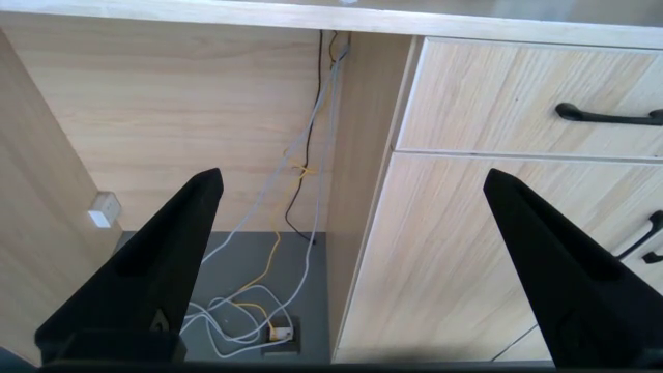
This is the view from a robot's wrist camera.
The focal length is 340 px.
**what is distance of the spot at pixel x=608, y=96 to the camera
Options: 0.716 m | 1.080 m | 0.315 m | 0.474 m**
0.315 m

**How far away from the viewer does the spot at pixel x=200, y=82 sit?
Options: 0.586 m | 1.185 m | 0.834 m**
0.834 m

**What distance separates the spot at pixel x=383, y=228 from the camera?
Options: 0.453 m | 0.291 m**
0.453 m

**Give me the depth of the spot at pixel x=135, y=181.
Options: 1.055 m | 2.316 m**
1.055 m

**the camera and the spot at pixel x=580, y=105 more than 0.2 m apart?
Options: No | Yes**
Yes

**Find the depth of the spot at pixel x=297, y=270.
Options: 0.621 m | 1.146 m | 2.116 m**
1.146 m

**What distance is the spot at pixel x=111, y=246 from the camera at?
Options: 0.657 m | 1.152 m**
1.152 m

